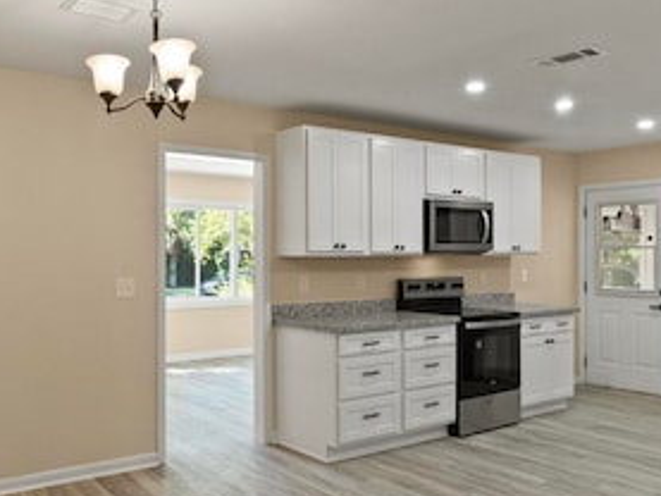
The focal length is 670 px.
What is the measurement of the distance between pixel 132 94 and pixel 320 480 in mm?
2710

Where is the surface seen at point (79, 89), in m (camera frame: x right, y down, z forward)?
(-1.55, -0.98, 3.96)

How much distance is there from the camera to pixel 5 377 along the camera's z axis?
369 centimetres

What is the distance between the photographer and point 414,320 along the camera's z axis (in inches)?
201

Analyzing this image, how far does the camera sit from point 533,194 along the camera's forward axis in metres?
6.60

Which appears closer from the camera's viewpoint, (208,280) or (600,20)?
(600,20)

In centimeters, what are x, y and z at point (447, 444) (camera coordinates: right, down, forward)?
(81, 142, 509)

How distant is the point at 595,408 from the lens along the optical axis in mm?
6364

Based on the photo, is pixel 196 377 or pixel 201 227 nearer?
pixel 196 377

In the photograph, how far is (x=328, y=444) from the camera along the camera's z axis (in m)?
4.53

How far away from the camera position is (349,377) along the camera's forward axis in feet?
15.0

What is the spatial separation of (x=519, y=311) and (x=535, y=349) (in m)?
0.35

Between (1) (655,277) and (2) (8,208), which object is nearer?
(2) (8,208)

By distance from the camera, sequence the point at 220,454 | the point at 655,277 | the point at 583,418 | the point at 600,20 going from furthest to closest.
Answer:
the point at 655,277 → the point at 583,418 → the point at 220,454 → the point at 600,20

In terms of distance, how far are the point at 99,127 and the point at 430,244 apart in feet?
9.29

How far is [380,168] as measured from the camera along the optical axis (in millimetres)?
5256

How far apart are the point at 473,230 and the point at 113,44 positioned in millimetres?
3646

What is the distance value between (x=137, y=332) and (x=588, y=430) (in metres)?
3.59

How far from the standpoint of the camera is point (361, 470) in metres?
4.40

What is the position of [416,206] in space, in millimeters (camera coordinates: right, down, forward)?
(643, -335, 5525)

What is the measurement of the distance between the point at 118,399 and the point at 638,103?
416 cm

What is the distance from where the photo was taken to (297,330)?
4.82 metres

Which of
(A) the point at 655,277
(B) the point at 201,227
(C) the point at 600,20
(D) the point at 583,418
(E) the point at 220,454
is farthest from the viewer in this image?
(B) the point at 201,227
